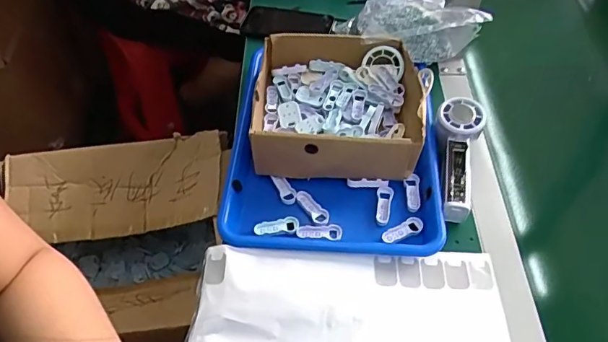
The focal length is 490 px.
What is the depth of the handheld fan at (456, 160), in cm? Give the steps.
Edge pixels: (465, 97), (445, 220)
Real span ≈ 15.1 cm
Span in pixels = sqrt((465 - 445)^2 + (220 - 97)^2) = 125 px
Distance = focal length * real span / span in pixels = 490 * 15.1 / 125 = 59.2 cm
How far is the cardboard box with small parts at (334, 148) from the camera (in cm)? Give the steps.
Edge pixels: (251, 108), (426, 108)
Real span ≈ 22.5 cm
Span in pixels = 426 - 251 = 175 px
Distance = focal length * real span / span in pixels = 490 * 22.5 / 175 = 63.0 cm
